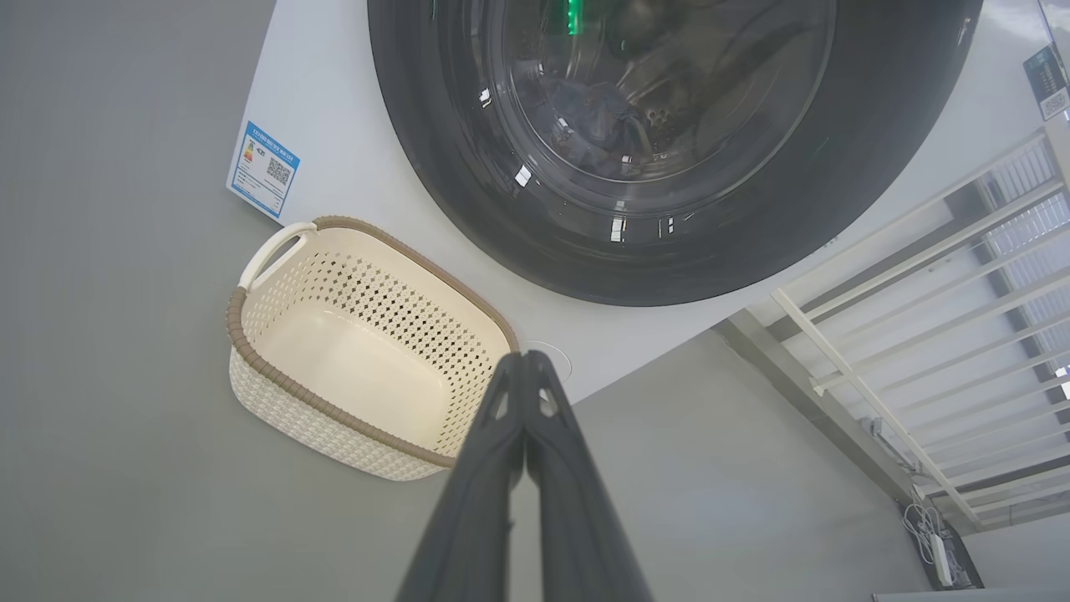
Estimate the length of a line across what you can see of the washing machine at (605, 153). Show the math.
Physical size ≈ 44.6 cm
Edges: (405, 153), (914, 153)
Size in the image = 914 − 405 = 509 px
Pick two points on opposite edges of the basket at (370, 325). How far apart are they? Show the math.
Physical size ≈ 23.7 cm
Edges: (306, 444), (412, 251)
Size in the image = √((412 − 306)² + (444 − 251)²) = 220 px
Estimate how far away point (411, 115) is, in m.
0.379
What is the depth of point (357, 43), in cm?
37.2
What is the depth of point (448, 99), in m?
0.374
